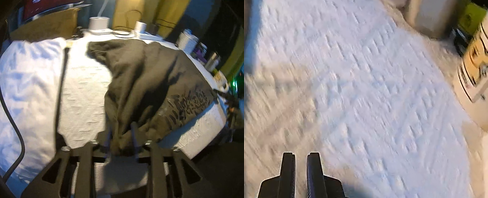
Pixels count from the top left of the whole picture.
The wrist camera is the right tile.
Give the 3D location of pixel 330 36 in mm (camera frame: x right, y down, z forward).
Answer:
(-34, -63, 220)

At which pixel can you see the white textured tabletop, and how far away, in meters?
(338, 79), 0.183 meters

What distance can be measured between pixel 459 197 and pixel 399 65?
0.130m

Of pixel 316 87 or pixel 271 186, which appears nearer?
pixel 271 186

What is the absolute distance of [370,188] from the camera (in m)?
0.133

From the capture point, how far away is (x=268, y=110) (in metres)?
0.147

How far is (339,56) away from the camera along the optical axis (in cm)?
20.3

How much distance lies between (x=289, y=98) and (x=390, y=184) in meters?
0.094

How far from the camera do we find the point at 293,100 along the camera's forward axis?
15.8cm

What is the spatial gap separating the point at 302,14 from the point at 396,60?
0.116 meters

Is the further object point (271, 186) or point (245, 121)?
point (245, 121)

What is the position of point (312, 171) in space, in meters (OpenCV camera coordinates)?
(-0.023, 0.033, 0.095)

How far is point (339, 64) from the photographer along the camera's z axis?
19.6 cm

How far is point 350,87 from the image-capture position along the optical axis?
18.2 centimetres

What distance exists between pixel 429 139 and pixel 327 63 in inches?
4.19

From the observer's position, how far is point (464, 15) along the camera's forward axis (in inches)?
11.75

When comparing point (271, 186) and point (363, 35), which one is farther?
point (363, 35)

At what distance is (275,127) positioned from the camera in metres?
0.140
